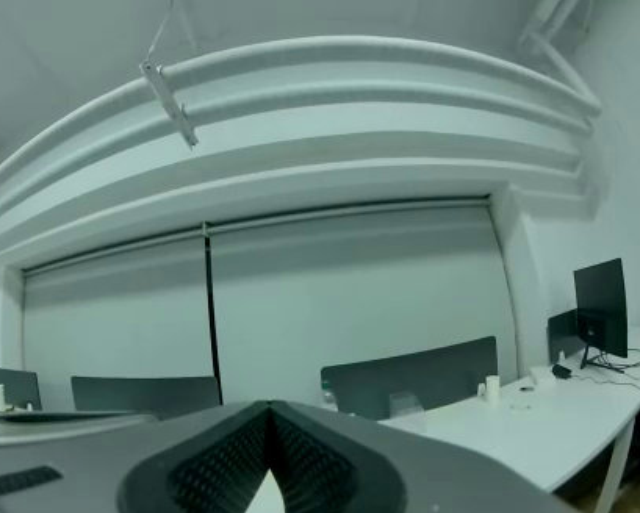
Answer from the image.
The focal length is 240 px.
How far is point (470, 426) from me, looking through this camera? about 61.7 cm
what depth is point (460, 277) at about 124.7 cm
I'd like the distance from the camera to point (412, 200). about 133.6 cm
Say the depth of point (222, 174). about 112.4 cm
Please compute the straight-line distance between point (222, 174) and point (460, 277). about 137.4 cm
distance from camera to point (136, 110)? about 86.1 cm
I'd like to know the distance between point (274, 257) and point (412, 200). about 83.2 cm
